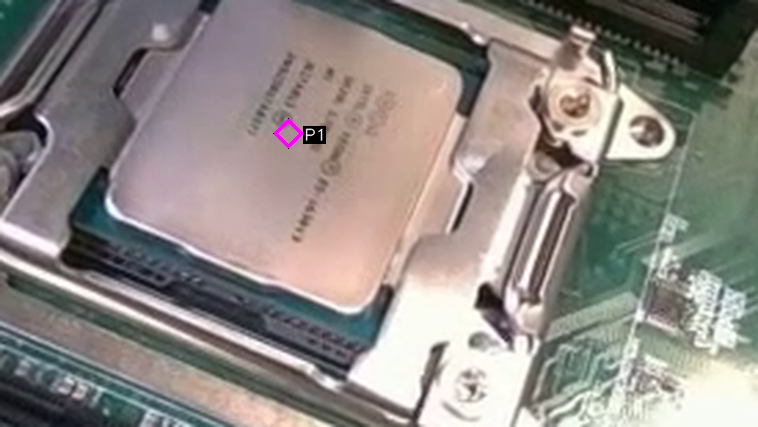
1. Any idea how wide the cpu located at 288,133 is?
roughly 4 cm
